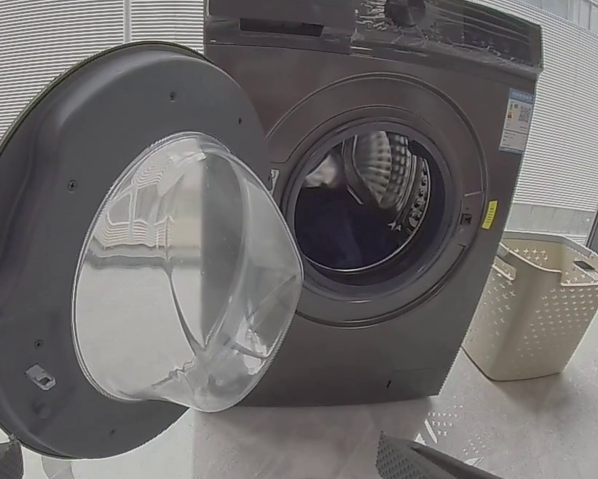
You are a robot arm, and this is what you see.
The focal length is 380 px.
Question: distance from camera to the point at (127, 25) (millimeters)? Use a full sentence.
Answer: Relative to the camera, the point at (127, 25) sits at a depth of 1055 millimeters.

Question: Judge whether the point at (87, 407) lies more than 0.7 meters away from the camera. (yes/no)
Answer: No.

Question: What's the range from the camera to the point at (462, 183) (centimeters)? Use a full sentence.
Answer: The distance between the lens and the point at (462, 183) is 68.2 centimeters.

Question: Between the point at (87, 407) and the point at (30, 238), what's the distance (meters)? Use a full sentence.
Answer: A string stretched from the point at (87, 407) to the point at (30, 238) would measure 0.177 meters.

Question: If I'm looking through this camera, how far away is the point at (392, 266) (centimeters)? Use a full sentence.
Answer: Measured from the camera, the point at (392, 266) is 76.1 centimeters away.

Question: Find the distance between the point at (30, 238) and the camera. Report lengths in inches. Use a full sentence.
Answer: Relative to the camera, the point at (30, 238) sits at a depth of 8.0 inches.

